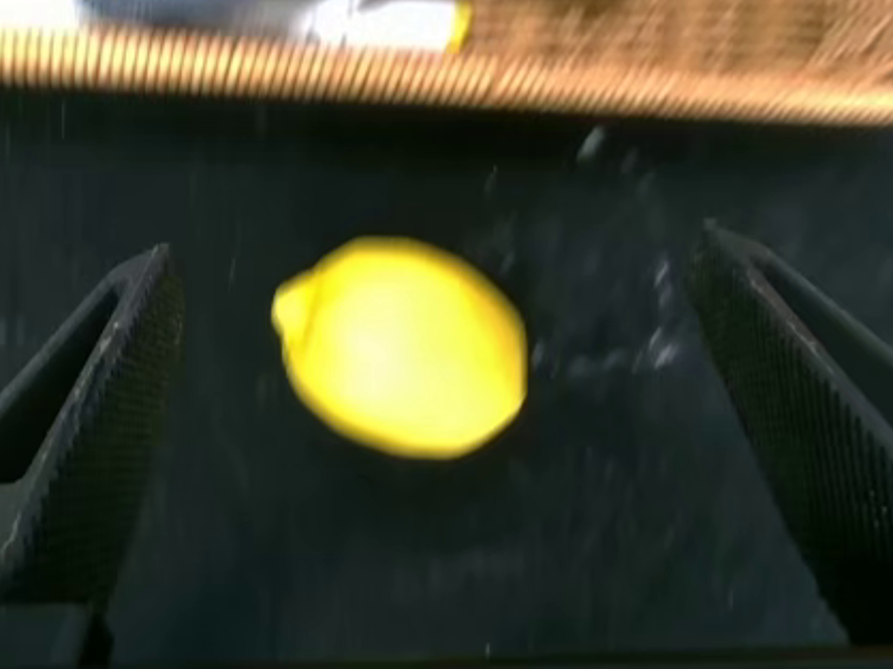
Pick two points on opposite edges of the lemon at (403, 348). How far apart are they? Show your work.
True size ≈ 7.4 cm
Edges: (340, 250), (469, 449)
Size in pixels = √((469 - 340)² + (449 - 250)²) = 237 px
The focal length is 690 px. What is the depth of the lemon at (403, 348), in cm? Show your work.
Distance = focal length · true size / size in pixels = 690 · 7.4 / 237 = 21.5 cm
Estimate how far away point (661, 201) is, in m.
0.254
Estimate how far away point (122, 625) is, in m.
0.283
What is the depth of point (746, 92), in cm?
17.8
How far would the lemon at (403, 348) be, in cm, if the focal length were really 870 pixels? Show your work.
Distance = focal length · true size / size in pixels = 870 · 7.4 / 237 = 27.2 cm
